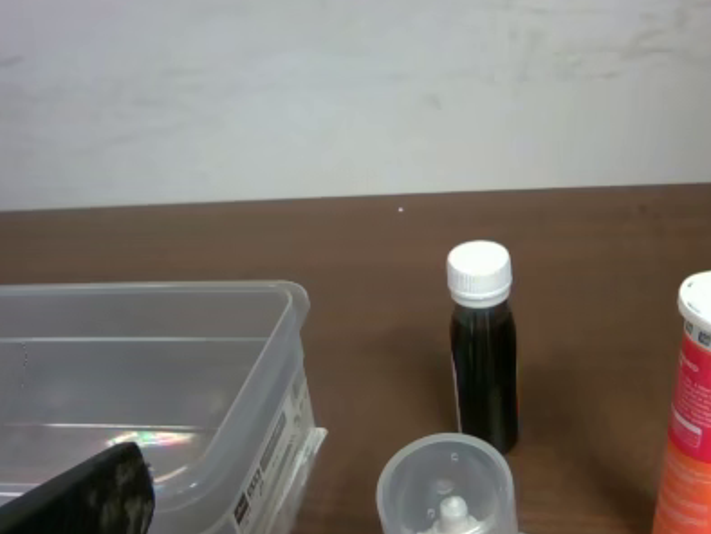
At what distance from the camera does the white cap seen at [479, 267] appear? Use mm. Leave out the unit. 267
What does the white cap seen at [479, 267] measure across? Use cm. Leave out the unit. 2.9
